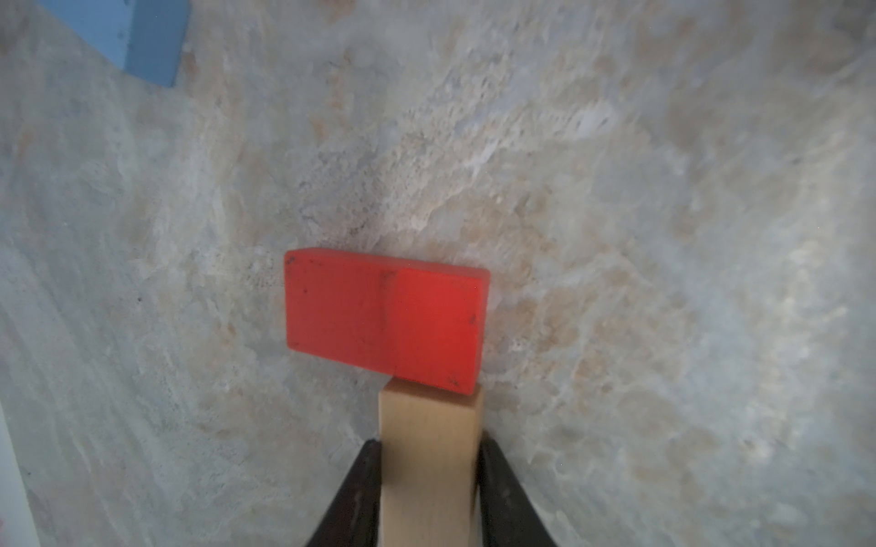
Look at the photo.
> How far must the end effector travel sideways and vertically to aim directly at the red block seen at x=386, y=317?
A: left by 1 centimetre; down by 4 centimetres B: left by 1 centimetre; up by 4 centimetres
B: left by 1 centimetre; up by 4 centimetres
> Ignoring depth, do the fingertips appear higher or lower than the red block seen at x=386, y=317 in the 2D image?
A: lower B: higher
A: lower
